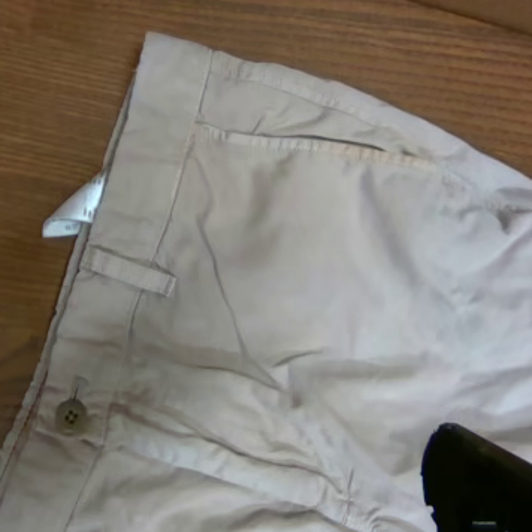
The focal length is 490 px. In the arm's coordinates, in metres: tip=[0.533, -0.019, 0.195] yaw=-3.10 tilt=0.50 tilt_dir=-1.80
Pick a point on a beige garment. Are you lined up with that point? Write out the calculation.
Beige garment: pixel (338, 290)
Spot straight below the gripper: (149, 332)
Gap right in the image ≈ 0.116 m
Gap up in the image ≈ 0.026 m
Image right, in the arm's axes = (cos(yaw), sin(yaw)) = (cos(-3.10), sin(-3.10)) = (-0.999, -0.042)
Image up, in the arm's axes = (-sin(yaw), cos(yaw)) = (0.042, -0.999)
Move = gap right × image right + gap up × image up = 0.116 × (-0.999, -0.042) + 0.026 × (0.042, -0.999) = (-0.115, -0.031) m
Goal = tip + move = (0.533, -0.019) + (-0.115, -0.031) = (0.418, -0.050) m
Length of the move = √((-0.115)² + (-0.031)²) = 0.119 m
Lined up (within 0.02 m)? 0.119 ≥ 0.02, so no
